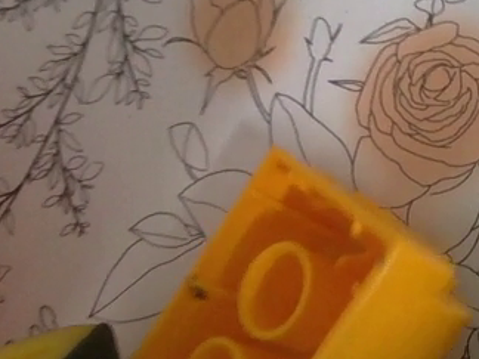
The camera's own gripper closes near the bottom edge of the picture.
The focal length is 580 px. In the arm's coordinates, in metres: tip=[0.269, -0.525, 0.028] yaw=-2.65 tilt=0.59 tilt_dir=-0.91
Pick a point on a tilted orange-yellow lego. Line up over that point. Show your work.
Tilted orange-yellow lego: pixel (283, 344)
Going straight down, the gripper lands at: (311, 348)
Gap right in the image ≈ -0.001 m
Gap up in the image ≈ 0.006 m
Image right, in the arm's axes = (cos(yaw), sin(yaw)) = (cos(-2.65), sin(-2.65)) = (-0.882, -0.472)
Image up, in the arm's axes = (-sin(yaw), cos(yaw)) = (0.472, -0.882)
Move = gap right * image right + gap up * image up = -0.001 * (-0.882, -0.472) + 0.006 * (0.472, -0.882) = (0.004, -0.005) m
Goal = tip + move = (0.269, -0.525) + (0.004, -0.005) = (0.273, -0.530) m
Length of the move = sqrt(0.004^2 + (-0.005)^2) = 0.006 m
Lined up already (within 0.02 m)? 0.006 < 0.02, so yes
